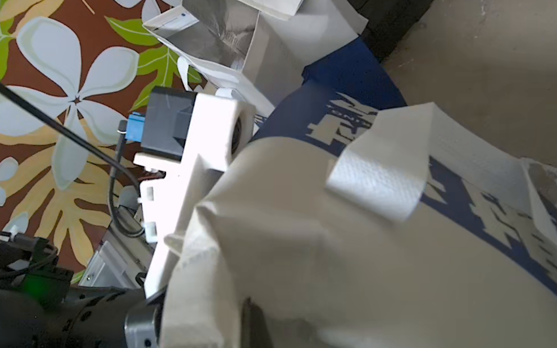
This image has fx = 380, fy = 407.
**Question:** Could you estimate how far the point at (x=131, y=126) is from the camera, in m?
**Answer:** 0.194

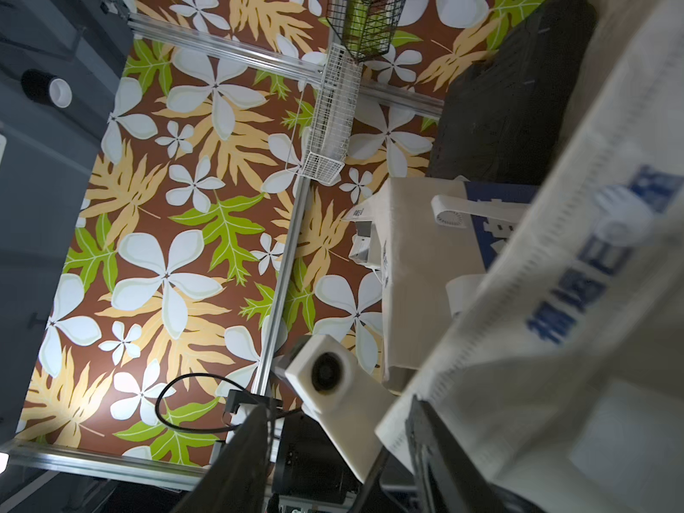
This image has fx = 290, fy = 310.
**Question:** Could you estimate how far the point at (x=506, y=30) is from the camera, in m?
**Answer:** 0.611

